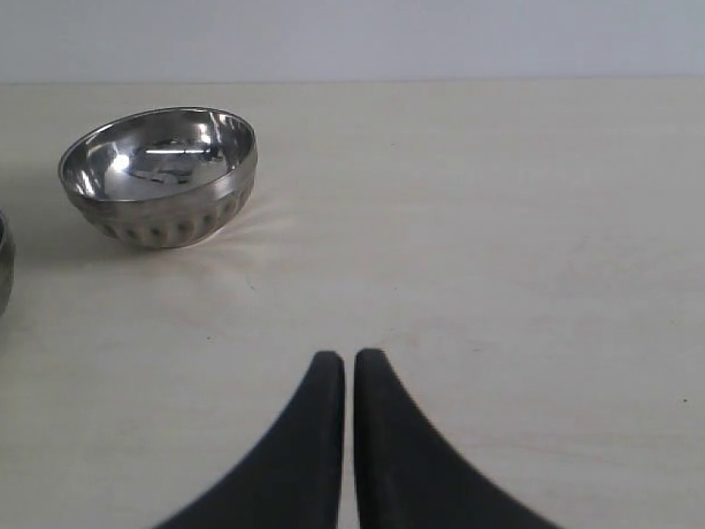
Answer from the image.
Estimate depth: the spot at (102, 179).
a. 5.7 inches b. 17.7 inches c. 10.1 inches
b

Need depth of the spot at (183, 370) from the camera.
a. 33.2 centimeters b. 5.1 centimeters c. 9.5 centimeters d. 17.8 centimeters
a

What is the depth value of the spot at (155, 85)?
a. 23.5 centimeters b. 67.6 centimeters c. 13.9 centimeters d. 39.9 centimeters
b

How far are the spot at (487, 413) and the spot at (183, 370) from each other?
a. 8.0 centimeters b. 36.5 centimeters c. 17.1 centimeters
c

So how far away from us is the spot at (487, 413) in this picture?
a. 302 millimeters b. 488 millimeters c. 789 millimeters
a

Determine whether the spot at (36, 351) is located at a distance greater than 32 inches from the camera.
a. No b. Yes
a

